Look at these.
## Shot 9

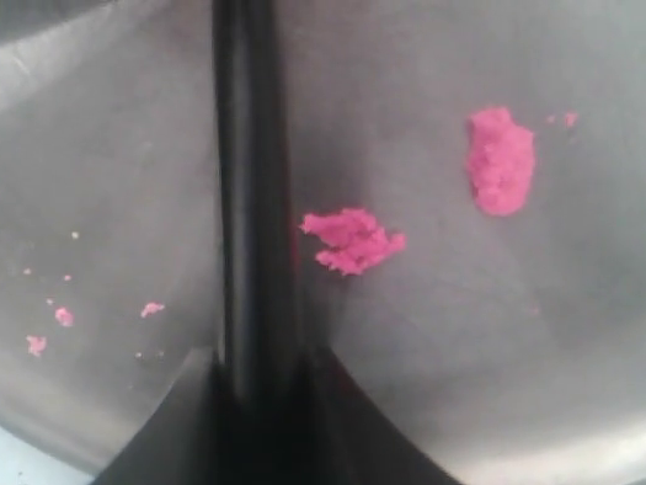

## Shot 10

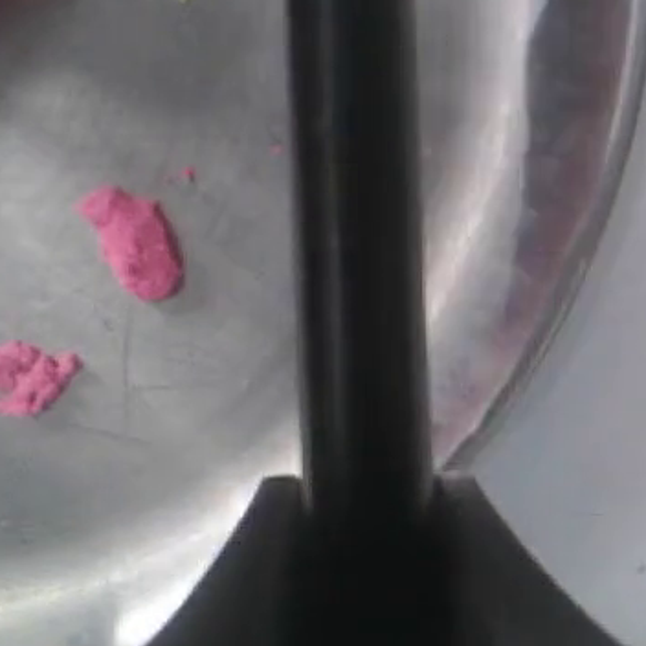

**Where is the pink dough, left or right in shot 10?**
left

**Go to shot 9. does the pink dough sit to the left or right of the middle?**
right

